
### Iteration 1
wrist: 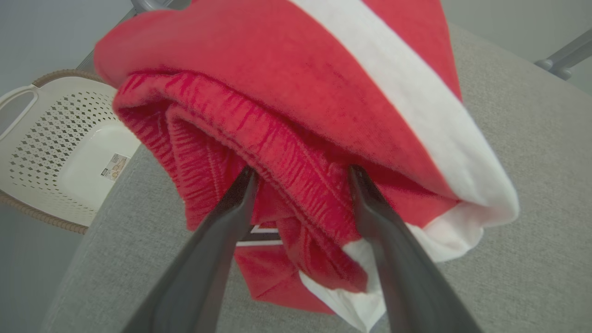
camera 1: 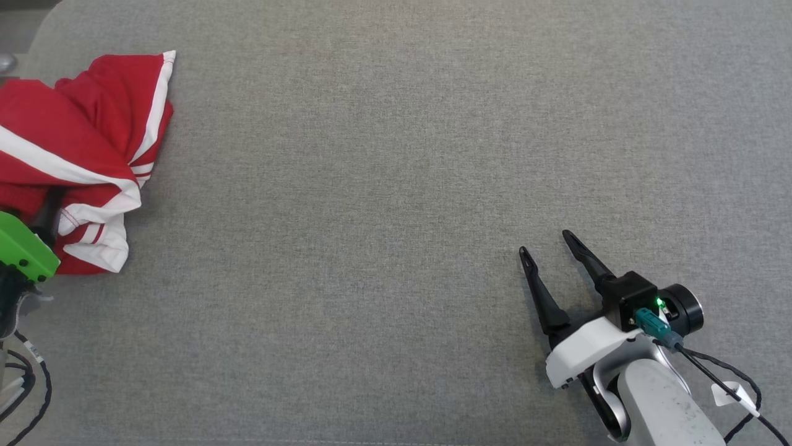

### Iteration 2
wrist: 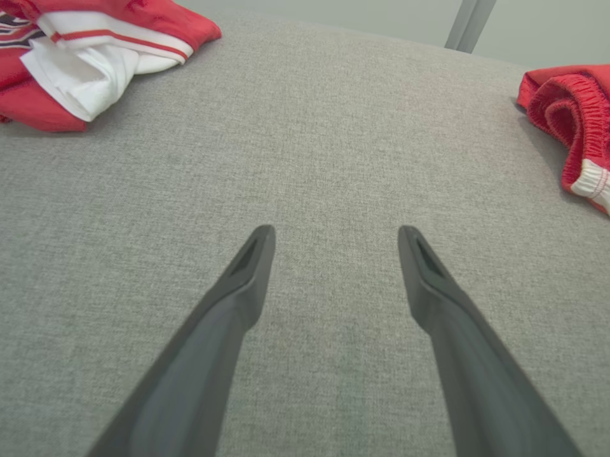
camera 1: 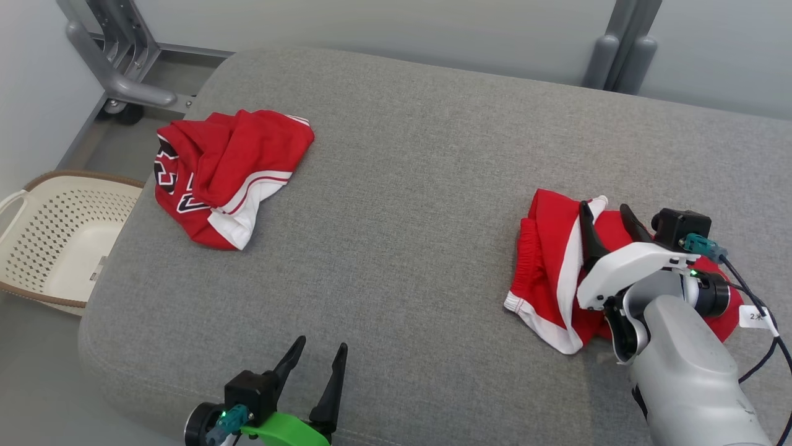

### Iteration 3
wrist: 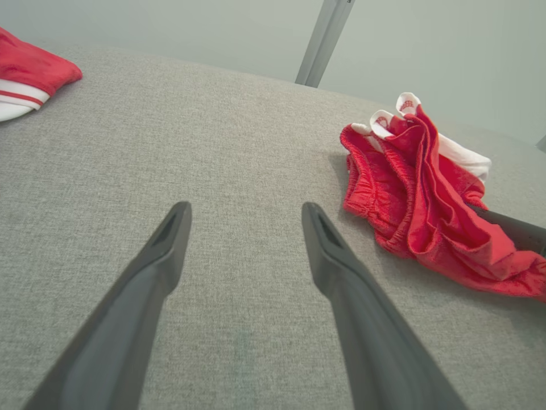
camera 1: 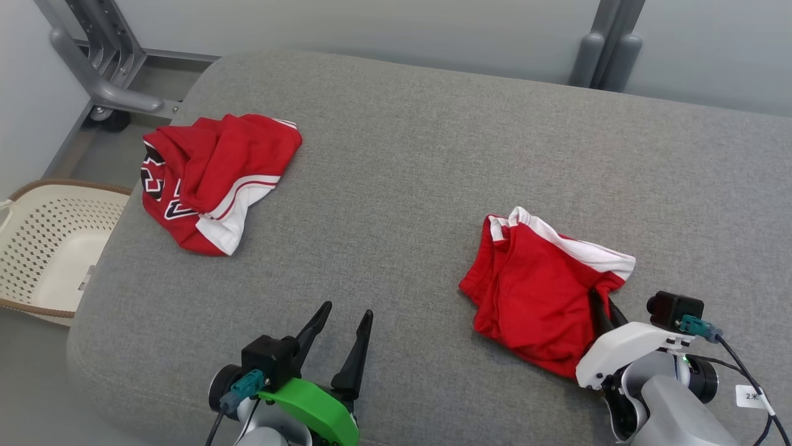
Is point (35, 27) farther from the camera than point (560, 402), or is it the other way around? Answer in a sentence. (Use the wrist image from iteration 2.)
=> Point (35, 27), it's more distant.
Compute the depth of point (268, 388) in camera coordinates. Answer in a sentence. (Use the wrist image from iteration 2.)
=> It's roughly 5.1 inches from the lens.
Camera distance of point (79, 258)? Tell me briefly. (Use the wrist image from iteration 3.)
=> Approximately 5.6 inches.
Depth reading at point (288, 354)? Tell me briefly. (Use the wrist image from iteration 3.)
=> About 6.1 inches from the camera.
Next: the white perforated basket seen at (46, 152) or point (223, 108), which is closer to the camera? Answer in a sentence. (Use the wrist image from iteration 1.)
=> I'd say point (223, 108).
